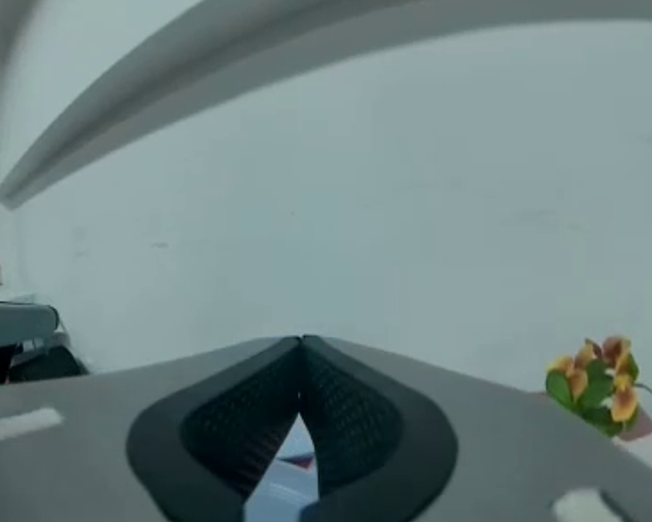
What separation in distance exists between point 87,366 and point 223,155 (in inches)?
52.73

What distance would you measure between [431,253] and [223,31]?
2.191 feet

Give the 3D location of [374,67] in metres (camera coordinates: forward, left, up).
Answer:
(0.433, -0.102, 0.367)

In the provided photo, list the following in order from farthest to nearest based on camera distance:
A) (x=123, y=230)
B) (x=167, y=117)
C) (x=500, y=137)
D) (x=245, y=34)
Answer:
(x=123, y=230), (x=167, y=117), (x=245, y=34), (x=500, y=137)

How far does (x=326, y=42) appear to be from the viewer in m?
0.448

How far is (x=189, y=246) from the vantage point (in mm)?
663

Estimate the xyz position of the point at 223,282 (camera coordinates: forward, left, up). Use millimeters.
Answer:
(640, 248, -58)

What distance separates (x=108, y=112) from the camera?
0.694 m

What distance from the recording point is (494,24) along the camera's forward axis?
34.2 centimetres

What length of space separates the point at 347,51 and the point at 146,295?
0.885 meters

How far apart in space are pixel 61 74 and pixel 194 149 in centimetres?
74.2

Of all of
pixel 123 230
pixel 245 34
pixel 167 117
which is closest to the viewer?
pixel 245 34

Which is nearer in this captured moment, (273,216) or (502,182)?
(502,182)

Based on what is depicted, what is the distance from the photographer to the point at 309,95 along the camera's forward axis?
48.5cm

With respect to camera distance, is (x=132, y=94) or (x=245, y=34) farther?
(x=132, y=94)

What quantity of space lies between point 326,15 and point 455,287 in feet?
2.017

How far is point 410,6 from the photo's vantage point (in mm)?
378

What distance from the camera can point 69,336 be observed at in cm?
110.4

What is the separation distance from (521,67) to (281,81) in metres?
0.485

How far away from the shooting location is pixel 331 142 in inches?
19.40

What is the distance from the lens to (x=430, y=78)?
0.409 metres

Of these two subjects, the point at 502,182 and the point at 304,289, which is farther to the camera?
the point at 304,289

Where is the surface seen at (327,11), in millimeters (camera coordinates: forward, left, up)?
(427, -16, 528)
